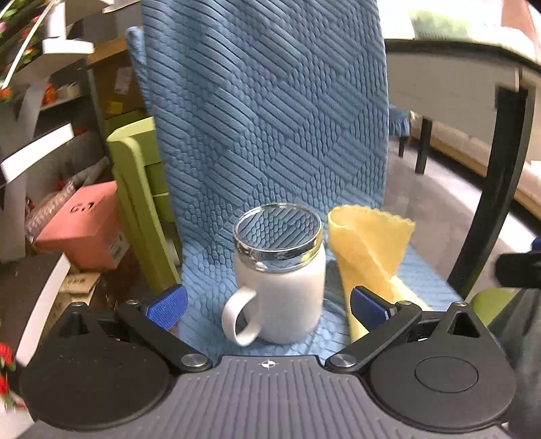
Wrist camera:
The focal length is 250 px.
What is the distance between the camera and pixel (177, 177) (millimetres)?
327 millimetres
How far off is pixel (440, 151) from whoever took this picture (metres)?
1.79 metres
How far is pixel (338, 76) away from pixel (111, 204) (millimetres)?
647 millimetres
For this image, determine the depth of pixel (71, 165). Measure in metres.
1.33 metres
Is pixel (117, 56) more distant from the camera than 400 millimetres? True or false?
true
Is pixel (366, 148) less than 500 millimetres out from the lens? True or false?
true
